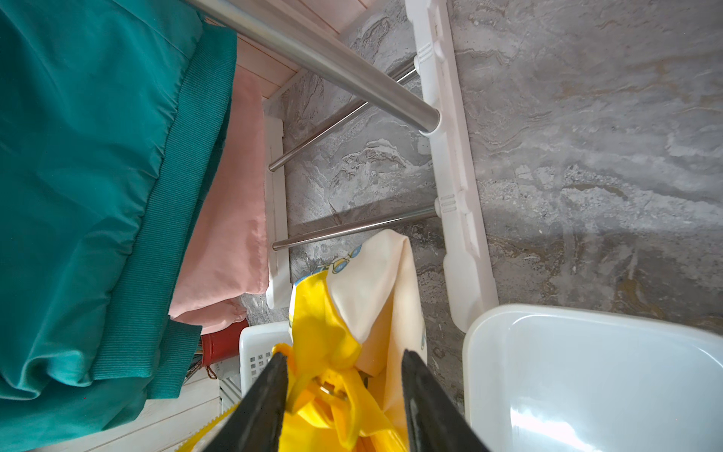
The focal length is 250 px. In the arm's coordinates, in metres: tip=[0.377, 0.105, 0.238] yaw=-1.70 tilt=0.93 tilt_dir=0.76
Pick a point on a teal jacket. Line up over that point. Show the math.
Teal jacket: at (116, 74)
Going straight down, the gripper lands at: (511, 290)
Offset right in the image ≈ -0.208 m
Offset up in the image ≈ 0.172 m
Image right, in the arm's axes = (cos(yaw), sin(yaw)) = (cos(-1.70), sin(-1.70)) = (-0.129, -0.992)
Image up, in the arm's axes = (-sin(yaw), cos(yaw)) = (0.992, -0.129)
Move = offset right · image right + offset up · image up = -0.208 · (-0.129, -0.992) + 0.172 · (0.992, -0.129) = (0.197, 0.184) m
New position = tip + move = (0.377, 0.105) + (0.197, 0.184) = (0.574, 0.289) m
Distance to move = √(0.197² + 0.184²) = 0.270 m
Already lined up (within 0.02 m)? 0.270 ≥ 0.02, so no
